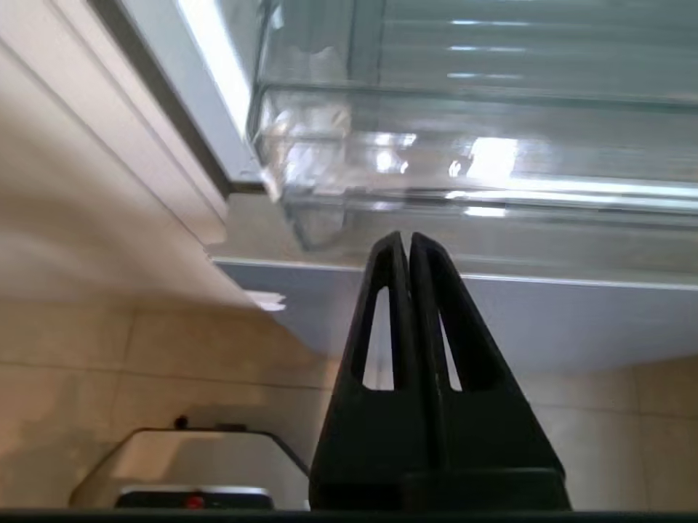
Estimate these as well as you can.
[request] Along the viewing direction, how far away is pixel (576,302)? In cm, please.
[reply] ~40.6 cm
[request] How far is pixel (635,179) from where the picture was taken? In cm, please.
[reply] ~33.6 cm
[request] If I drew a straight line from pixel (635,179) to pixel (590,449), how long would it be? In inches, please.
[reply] ~34.1 in
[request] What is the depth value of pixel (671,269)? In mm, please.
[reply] ~350 mm
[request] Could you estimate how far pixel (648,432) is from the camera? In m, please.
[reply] ~0.988 m
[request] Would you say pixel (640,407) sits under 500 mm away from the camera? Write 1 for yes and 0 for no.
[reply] 0
